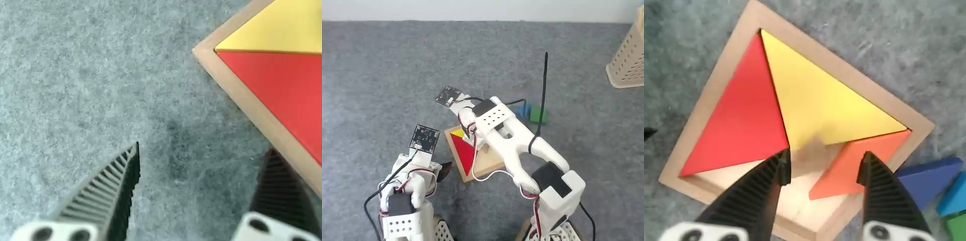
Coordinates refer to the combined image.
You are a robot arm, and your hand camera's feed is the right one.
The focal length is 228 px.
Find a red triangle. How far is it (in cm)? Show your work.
Pixel: (735, 126)
Opposite edges: (717, 103), (787, 141)
Size in pixels = sqrt((787 - 717)^2 + (141 - 103)^2) = 80 px
True size: about 4.5 cm
Distance from the camera = focal length * true size / size in pixels = 228 * 4.5 / 80 = 12.8 cm
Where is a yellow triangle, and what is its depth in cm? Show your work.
Pixel: (820, 100)
Opposite edges: (789, 144), (835, 78)
Size in pixels = sqrt((835 - 789)^2 + (144 - 78)^2) = 80 px
True size: about 4.7 cm
Distance from the camera = focal length * true size / size in pixels = 228 * 4.7 / 80 = 13.4 cm
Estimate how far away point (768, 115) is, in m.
0.13
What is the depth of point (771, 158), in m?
0.11
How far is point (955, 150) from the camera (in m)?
0.15
